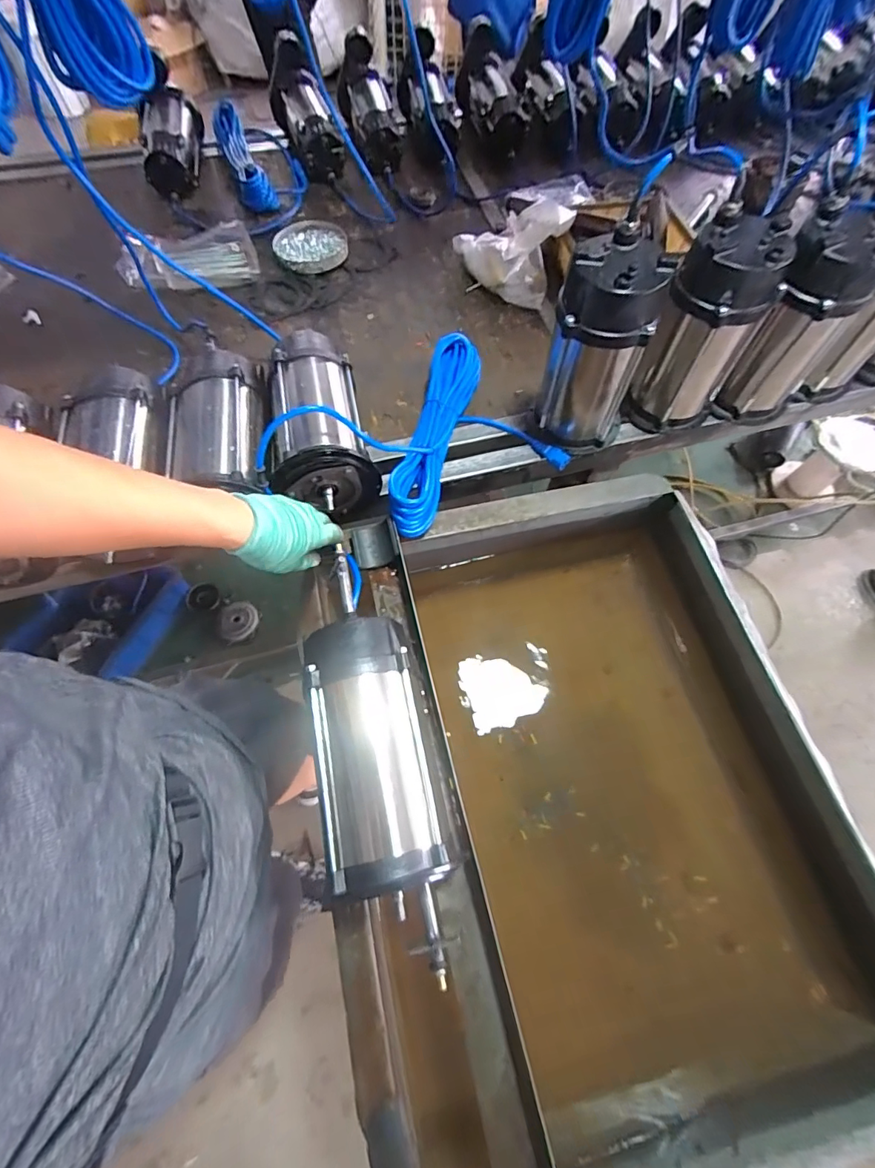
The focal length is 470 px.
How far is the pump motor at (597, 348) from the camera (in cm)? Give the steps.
Endpoints: (638, 221), (561, 447)
True size ≈ 32.5 cm
Size in pixels = √((638 − 561)² + (447 − 221)²) = 239 px
Depth = focal length × true size / size in pixels = 470 × 32.5 / 239 = 63.9 cm
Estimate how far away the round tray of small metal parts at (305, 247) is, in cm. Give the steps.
Endpoints: (272, 247), (348, 247)
True size ≈ 15.1 cm
Size in pixels = 348 − 272 = 76 px
Depth = focal length × true size / size in pixels = 470 × 15.1 / 76 = 93.4 cm
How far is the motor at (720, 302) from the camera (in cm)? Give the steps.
Endpoints: (761, 216), (654, 432)
True size ≈ 33.6 cm
Size in pixels = √((761 − 654)² + (432 − 216)²) = 241 px
Depth = focal length × true size / size in pixels = 470 × 33.6 / 241 = 65.5 cm
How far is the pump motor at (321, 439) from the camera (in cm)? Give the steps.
Endpoints: (291, 333), (341, 521)
True size ≈ 27.5 cm
Size in pixels = √((341 − 291)² + (521 − 333)²) = 195 px
Depth = focal length × true size / size in pixels = 470 × 27.5 / 195 = 66.3 cm
